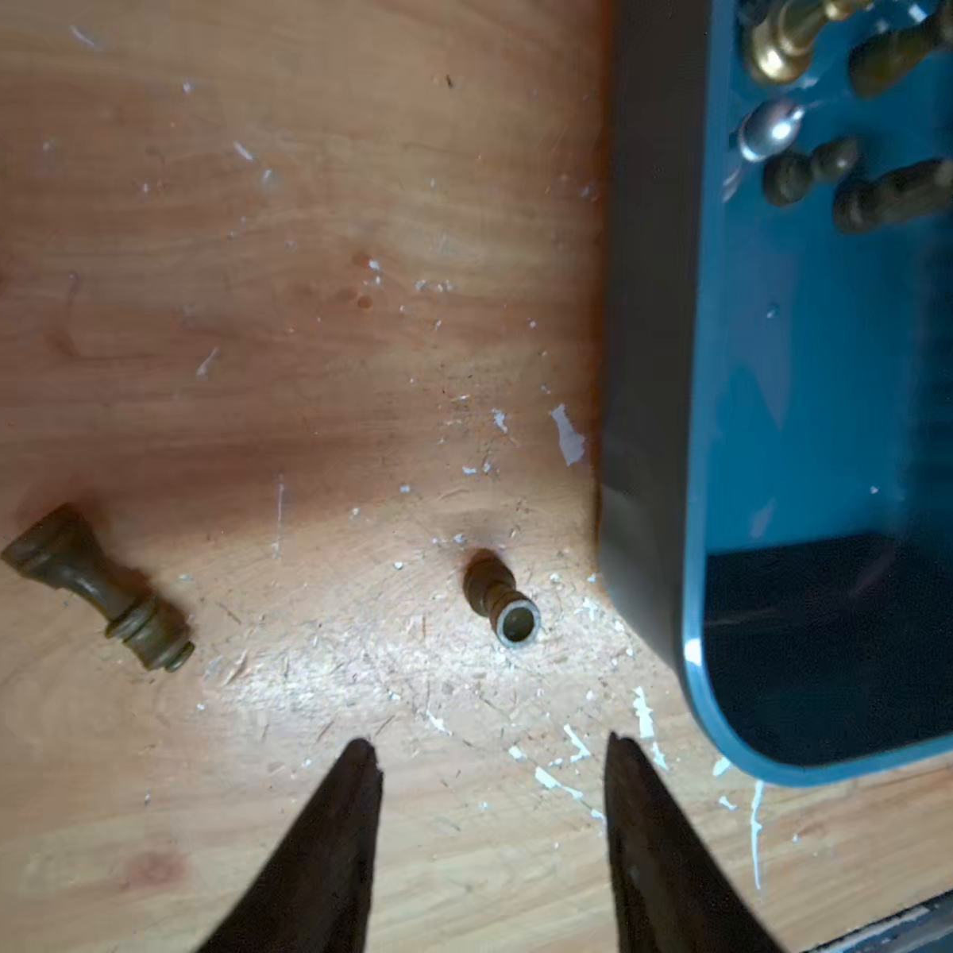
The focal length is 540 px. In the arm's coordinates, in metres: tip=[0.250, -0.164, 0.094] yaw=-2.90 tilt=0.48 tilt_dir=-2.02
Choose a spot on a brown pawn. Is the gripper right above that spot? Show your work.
Brown pawn: at (795, 170)
Going straight down, the gripper lands at: (405, 605)
Gap right in the image ≈ 0.129 m
Gap up in the image ≈ 0.131 m
Image right, in the arm's axes = (cos(yaw), sin(yaw)) = (cos(-2.90), sin(-2.90)) = (-0.971, -0.239)
Image up, in the arm's axes = (-sin(yaw), cos(yaw)) = (0.239, -0.971)
Move = gap right × image right + gap up × image up = 0.129 × (-0.971, -0.239) + 0.131 × (0.239, -0.971) = (-0.094, -0.158) m
Goal = tip + move = (0.250, -0.164) + (-0.094, -0.158) = (0.156, -0.322) m
Length of the move = √((-0.094)² + (-0.158)²) = 0.184 m
Lined up (within 0.02 m)? 0.184 ≥ 0.02, so no
